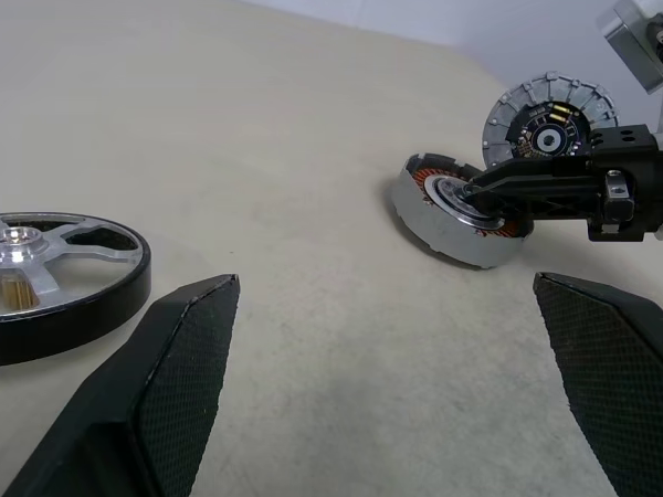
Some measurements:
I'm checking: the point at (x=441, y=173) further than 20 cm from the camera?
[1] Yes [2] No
[1]
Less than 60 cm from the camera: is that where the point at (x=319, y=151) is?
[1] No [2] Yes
[2]
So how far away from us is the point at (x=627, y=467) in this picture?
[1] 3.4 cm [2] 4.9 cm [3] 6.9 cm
[3]
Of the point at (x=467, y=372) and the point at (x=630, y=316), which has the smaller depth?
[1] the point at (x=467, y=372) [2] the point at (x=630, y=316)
[2]
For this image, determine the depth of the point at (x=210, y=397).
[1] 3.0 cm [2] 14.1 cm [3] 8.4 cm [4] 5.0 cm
[3]
